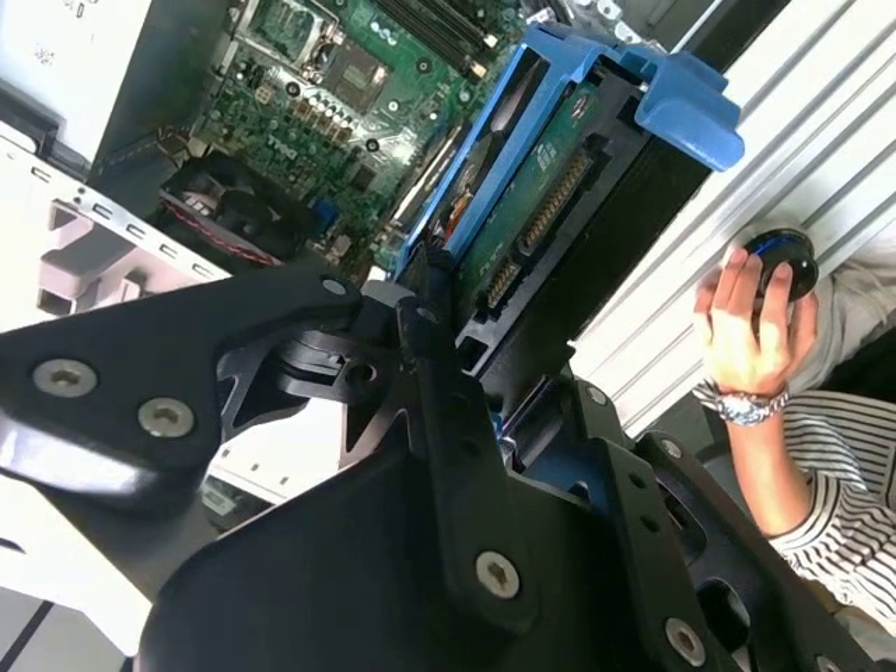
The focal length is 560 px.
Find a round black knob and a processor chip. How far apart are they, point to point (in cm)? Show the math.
Round black knob: at (779, 245), depth ≈ 47.0 cm
Processor chip: at (356, 77), depth ≈ 43.0 cm
Offset across the image ≈ 37.5 cm
Depth offset = 47.0 - 43.0 = 4.0 cm
Straight-line distance = √(offset across the image² + depth offset²) = √(37.5² + 4.0²) = 37.7 cm
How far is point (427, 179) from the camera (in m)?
0.402
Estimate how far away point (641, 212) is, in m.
0.112
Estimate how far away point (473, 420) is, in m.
0.087
